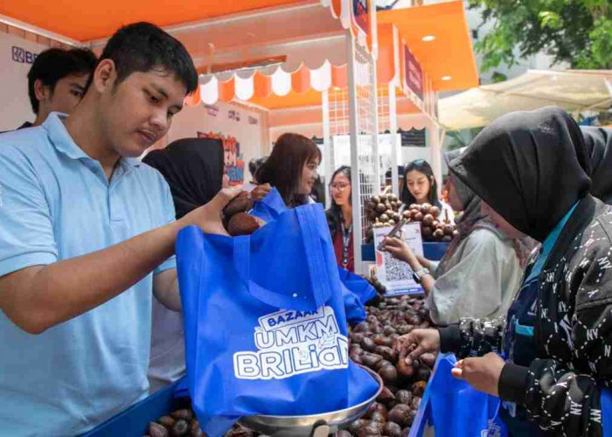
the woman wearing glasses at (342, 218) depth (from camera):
4.20 meters.
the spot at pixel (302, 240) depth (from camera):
1.53 meters.
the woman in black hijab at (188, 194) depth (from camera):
2.36 meters.
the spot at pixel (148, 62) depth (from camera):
1.73 meters.
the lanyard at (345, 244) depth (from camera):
4.13 meters.
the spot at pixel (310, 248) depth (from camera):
1.53 meters.
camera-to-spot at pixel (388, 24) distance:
5.32 meters.
